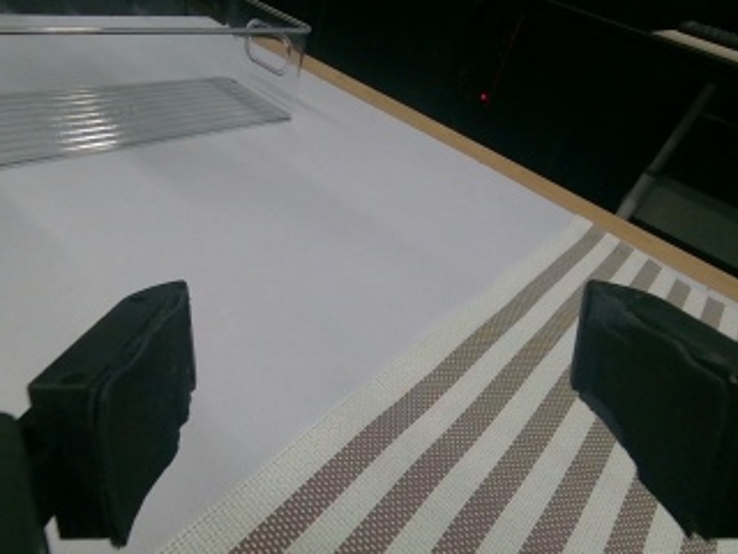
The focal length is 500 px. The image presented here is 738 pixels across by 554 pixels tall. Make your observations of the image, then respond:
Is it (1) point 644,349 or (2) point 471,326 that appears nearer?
(1) point 644,349

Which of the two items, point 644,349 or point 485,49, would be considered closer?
point 644,349

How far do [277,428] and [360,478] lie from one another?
0.036m

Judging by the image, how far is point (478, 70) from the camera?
176.0 cm

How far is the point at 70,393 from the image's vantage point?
0.193ft

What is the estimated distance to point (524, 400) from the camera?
234 millimetres

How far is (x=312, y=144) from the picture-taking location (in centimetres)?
39.2

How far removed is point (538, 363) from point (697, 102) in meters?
1.431

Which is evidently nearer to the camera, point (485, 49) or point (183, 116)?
point (183, 116)

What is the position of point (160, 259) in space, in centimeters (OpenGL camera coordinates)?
(-10.3, 0.9, -24.2)

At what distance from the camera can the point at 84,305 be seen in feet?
0.679

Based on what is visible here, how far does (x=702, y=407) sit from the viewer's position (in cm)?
6.7

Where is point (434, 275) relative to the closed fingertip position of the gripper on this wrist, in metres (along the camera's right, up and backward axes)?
(0.036, 0.007, -0.182)

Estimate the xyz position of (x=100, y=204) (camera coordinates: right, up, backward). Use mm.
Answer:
(-146, 40, -263)

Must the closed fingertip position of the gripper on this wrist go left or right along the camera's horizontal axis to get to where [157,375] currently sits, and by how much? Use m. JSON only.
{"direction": "left", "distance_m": 0.035}

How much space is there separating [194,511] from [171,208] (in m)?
0.175

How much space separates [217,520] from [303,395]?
6.0cm

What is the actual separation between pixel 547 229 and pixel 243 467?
0.945 feet

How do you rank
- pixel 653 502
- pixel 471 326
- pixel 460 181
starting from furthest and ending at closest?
1. pixel 460 181
2. pixel 471 326
3. pixel 653 502

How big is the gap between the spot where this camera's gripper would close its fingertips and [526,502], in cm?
12.5

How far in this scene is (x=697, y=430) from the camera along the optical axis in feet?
0.222

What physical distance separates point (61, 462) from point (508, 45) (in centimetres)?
193.5

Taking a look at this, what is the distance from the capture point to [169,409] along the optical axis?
0.269ft

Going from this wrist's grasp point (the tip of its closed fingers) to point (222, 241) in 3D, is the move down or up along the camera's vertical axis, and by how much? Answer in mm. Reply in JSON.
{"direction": "up", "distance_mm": 26}

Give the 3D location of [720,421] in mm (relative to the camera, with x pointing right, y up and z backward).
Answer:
(43, -18, -64)

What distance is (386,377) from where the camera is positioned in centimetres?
22.2

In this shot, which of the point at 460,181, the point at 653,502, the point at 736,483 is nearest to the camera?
the point at 736,483
